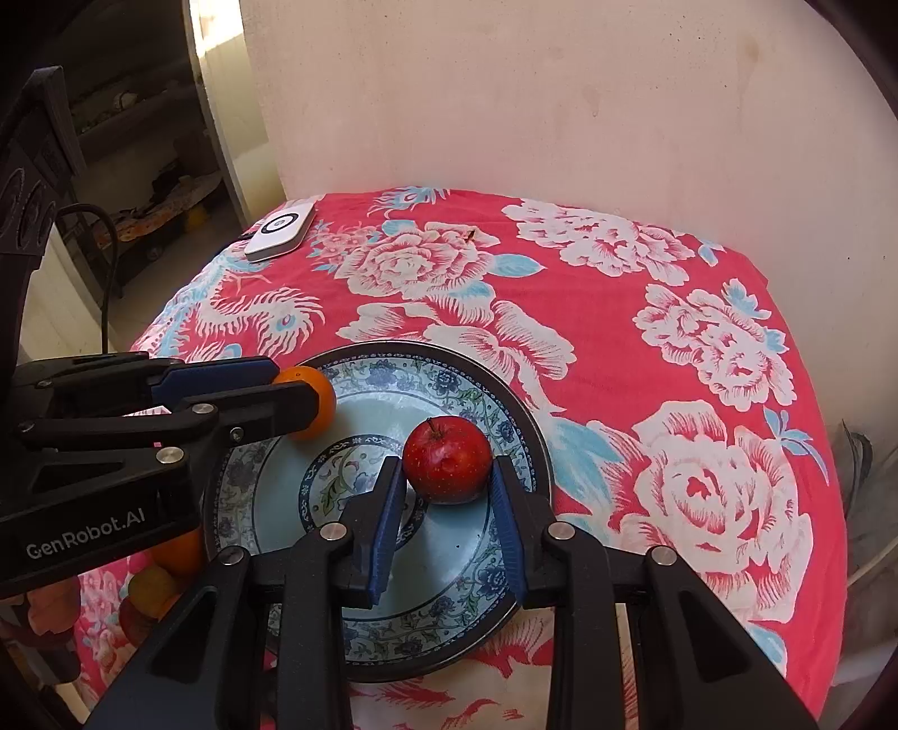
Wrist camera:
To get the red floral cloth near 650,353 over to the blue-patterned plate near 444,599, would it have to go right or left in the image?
left
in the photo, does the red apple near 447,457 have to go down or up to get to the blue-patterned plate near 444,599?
down
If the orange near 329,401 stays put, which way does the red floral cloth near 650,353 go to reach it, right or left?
left
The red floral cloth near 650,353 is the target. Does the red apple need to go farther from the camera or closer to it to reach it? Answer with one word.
farther
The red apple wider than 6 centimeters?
No
